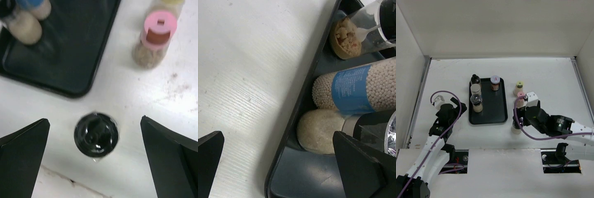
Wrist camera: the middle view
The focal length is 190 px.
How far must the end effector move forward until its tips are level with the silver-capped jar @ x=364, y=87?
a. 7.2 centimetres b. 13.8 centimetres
a
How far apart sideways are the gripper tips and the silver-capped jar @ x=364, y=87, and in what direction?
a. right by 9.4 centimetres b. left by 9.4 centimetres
a
